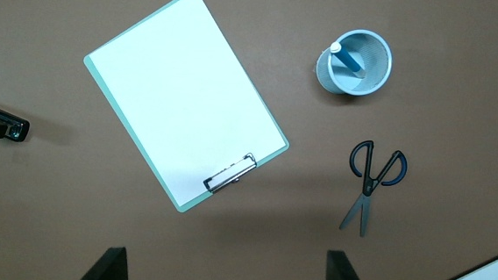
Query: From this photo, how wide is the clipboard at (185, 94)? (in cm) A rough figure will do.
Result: ~22 cm
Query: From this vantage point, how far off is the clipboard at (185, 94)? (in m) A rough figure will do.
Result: ~0.57 m
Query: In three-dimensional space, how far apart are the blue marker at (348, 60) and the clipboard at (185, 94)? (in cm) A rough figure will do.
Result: ~27 cm
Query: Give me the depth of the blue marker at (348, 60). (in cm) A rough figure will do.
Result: ~50 cm
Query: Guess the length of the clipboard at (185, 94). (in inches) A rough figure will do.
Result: ~12 in
